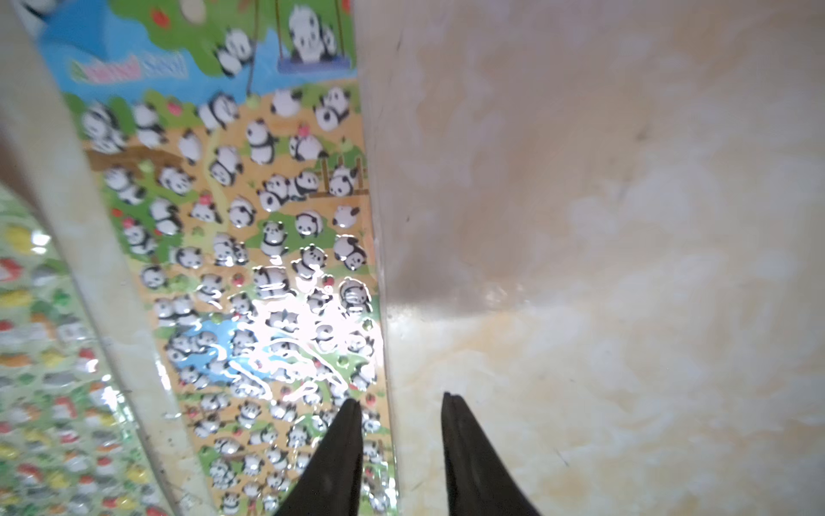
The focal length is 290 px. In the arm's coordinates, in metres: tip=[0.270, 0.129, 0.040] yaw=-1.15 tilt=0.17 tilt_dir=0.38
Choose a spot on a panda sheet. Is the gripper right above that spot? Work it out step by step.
Panda sheet: pixel (267, 250)
Where the gripper would land: (405, 351)
Error right in the image ≈ -0.054 m
Error up in the image ≈ 0.044 m
Image right, in the arm's axes = (cos(yaw), sin(yaw)) = (cos(-1.15), sin(-1.15)) = (0.408, -0.913)
Image up, in the arm's axes = (-sin(yaw), cos(yaw)) = (0.913, 0.408)
Move = error right * image right + error up * image up = -0.054 * (0.408, -0.913) + 0.044 * (0.913, 0.408) = (0.018, 0.067) m
New position = tip + move = (0.270, 0.129) + (0.018, 0.067) = (0.288, 0.196) m
Distance to move = sqrt(0.018^2 + 0.067^2) = 0.069 m
Lined up (within 0.02 m)? 0.069 >= 0.02, so no
